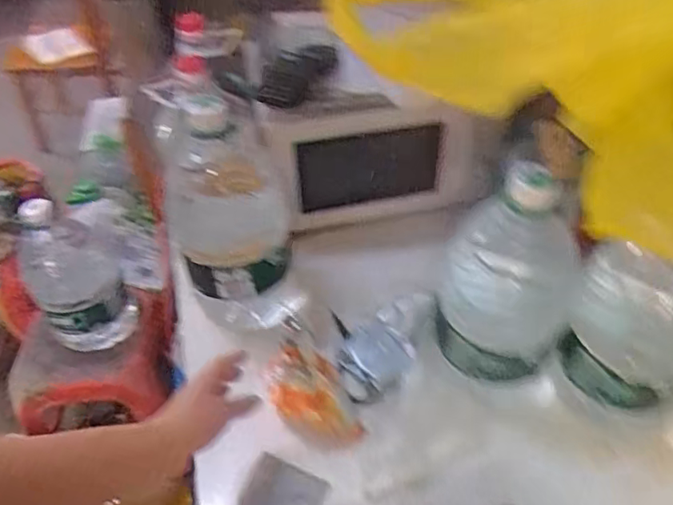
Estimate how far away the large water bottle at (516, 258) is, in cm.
72.1
